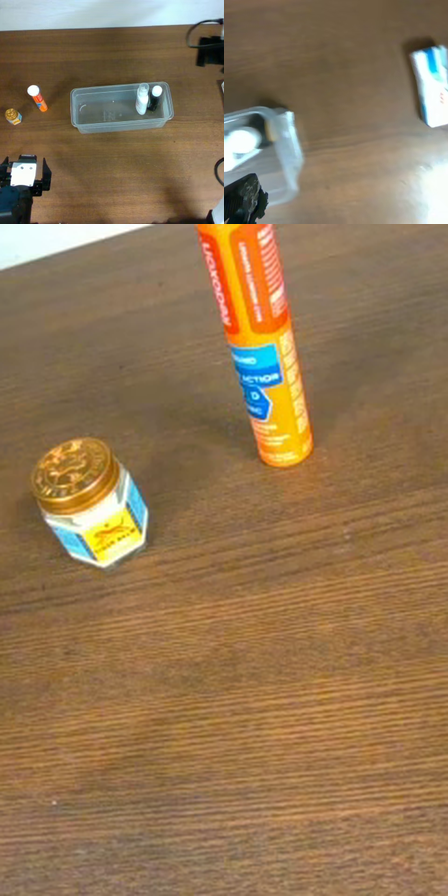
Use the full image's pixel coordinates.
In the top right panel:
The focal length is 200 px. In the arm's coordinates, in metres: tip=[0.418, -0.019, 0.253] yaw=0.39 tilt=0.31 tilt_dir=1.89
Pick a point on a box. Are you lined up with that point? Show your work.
Box: pixel (435, 86)
Spot straight below the gripper: (353, 113)
Offset right in the picture ≈ 0.127 m
Offset up in the picture ≈ 0.047 m
Picture right, in the arm's axes = (cos(yaw), sin(yaw)) = (cos(0.39), sin(0.39)) = (0.925, 0.380)
Picture up, in the arm's axes = (-sin(yaw), cos(yaw)) = (-0.380, 0.925)
Move = offset right × picture right + offset up × picture up = 0.127 × (0.925, 0.380) + 0.047 × (-0.380, 0.925) = (0.100, 0.092) m
Goal = tip + move = (0.418, -0.019) + (0.100, 0.092) = (0.518, 0.073) m
Distance to move = √(0.100² + 0.092²) = 0.136 m
Lined up (within 0.02 m)? 0.136 ≥ 0.02, so no
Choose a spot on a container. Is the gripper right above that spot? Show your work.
Container: pixel (287, 146)
Spot straight below the gripper: (353, 113)
Offset right in the picture ≈ -0.102 m
Offset up in the picture ≈ -0.045 m
Picture right, in the arm's axes = (cos(yaw), sin(yaw)) = (cos(0.39), sin(0.39)) = (0.925, 0.380)
Picture up, in the arm's axes = (-sin(yaw), cos(yaw)) = (-0.380, 0.925)
Move = offset right × picture right + offset up × picture up = -0.102 × (0.925, 0.380) + (-0.045) × (-0.380, 0.925) = (-0.077, -0.080) m
Goal = tip + move = (0.418, -0.019) + (-0.077, -0.080) = (0.341, -0.099) m
Distance to move = √((-0.077)² + (-0.080)²) = 0.111 m
Lined up (within 0.02 m)? 0.111 ≥ 0.02, so no
